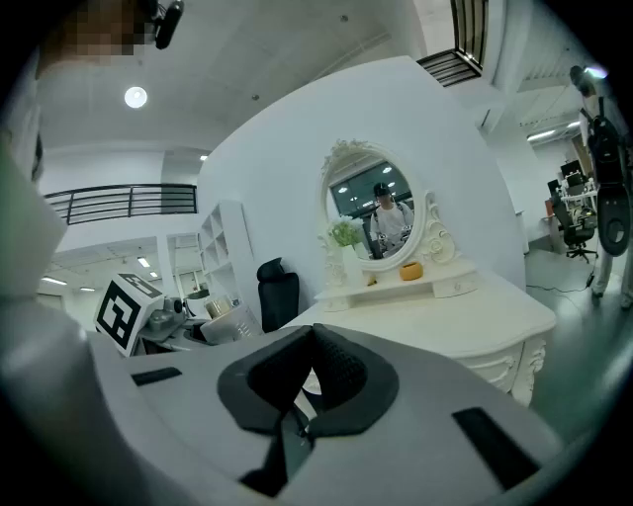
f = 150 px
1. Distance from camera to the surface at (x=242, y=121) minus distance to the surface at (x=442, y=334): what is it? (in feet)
About 8.2 feet.
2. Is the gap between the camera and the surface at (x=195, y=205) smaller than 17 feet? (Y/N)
Y.
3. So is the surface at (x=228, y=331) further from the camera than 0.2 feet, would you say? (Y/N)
Y.
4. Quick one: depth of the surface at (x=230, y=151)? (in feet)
About 5.4 feet.
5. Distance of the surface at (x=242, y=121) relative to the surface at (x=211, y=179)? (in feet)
About 6.9 feet.
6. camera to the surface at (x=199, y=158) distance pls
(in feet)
About 10.6 feet.
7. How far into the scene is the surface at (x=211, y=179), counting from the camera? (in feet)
About 7.1 feet.
